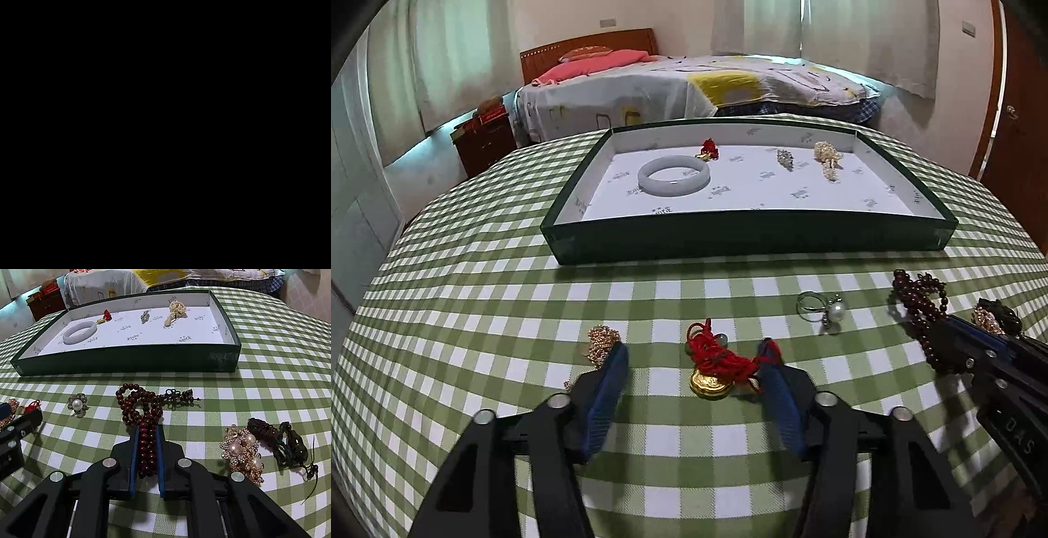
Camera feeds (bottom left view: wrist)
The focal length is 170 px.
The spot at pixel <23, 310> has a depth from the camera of 146.6 cm.
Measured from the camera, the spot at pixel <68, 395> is 17.3 cm away.
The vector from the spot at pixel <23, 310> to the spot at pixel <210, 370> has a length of 266.6 cm.
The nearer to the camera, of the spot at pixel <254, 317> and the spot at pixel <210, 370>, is the spot at pixel <210, 370>.
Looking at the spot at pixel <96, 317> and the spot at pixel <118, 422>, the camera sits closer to the spot at pixel <118, 422>.
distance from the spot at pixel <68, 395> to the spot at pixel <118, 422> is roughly 7.8 cm
